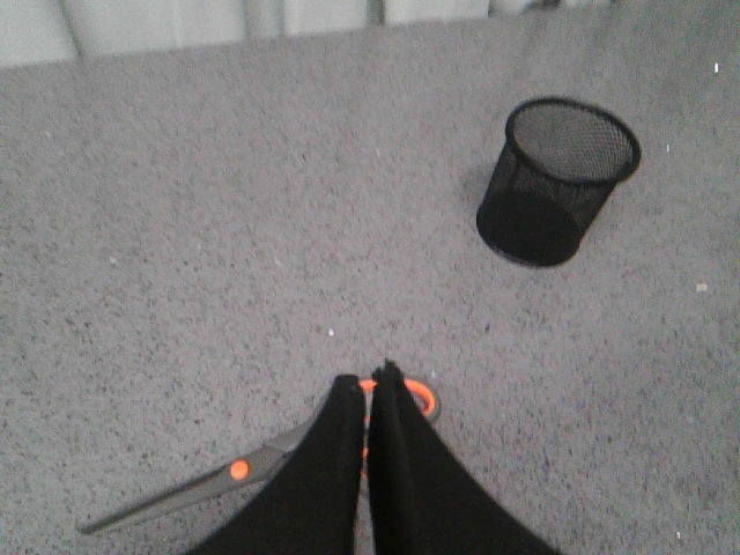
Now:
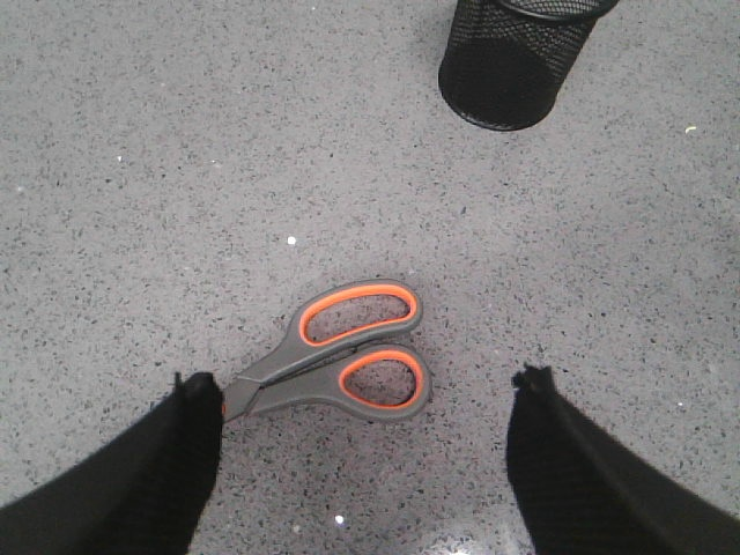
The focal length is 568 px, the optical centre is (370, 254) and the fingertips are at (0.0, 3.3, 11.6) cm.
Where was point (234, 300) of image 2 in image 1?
[273, 376]
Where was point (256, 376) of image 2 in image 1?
[282, 445]
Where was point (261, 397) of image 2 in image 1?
[283, 465]
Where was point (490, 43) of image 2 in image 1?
[523, 195]
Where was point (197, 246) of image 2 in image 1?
[247, 326]
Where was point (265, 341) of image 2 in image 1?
[294, 416]
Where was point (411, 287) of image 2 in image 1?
[432, 387]
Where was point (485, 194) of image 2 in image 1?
[508, 318]
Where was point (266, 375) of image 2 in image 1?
[291, 445]
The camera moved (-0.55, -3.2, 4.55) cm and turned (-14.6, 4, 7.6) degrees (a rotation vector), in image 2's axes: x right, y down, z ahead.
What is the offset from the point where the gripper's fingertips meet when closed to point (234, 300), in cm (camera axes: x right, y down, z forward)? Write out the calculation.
In image 1: (273, 376)
Lens distortion: small
Without the rotation = (273, 376) rotated by (14.6, -4, -7.6) degrees = (242, 245)
Parallax in y = 245 − 300 = -55 px
Pixels from centre = 245 − 254 = -9 px
Depth = (focal length × move down − pixels from centre × move ahead) / parallax = (568 × (-3.2) − (-9) × 4.55) / (-55) = (-1817.6 − (-40.95)) / (-55) = -1776.65 / (-55) = 32.3 cm
Right of the camera = (x − centre x) × depth / focal length = (234 − 370) × 32.3 / 568 = -7.7 cm
Down from the camera = (y − centre y) × depth / focal length = (300 − 254) × 32.3 / 568 = 2.6 cm
From the fingertips = (right, down, depth) − fingertips = (-7.7, 2.6, 32.3) − (0.0, 3.3, 11.6) = (-7.7, -0.7, 20.7) cm
Between the fingers? no
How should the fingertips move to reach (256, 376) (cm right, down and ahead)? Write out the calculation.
In image 1: (282, 445)
Lens distortion: small
Without the rotation = (282, 445) rotated by (14.6, -4, -7.6) degrees = (262, 307)
Parallax in y = 307 − 376 = -69 px
Pixels from centre = 307 − 254 = 53 px
Depth = (focal length × move down − pixels from centre × move ahead) / parallax = (568 × (-3.2) − 53 × 4.55) / (-69) = (-1817.6 − 241.15) / (-69) = -2058.75 / (-69) = 29.8 cm
Right of the camera = (x − centre x) × depth / focal length = (256 − 370) × 29.8 / 568 = -6.0 cm
Down from the camera = (y − centre y) × depth / focal length = (376 − 254) × 29.8 / 568 = 6.4 cm
From the fingertips = (right, down, depth) − fingertips = (-6.0, 6.4, 29.8) − (0.0, 3.3, 11.6) = (-6.0, 3.1, 18.2) cm
Between the fingers? no
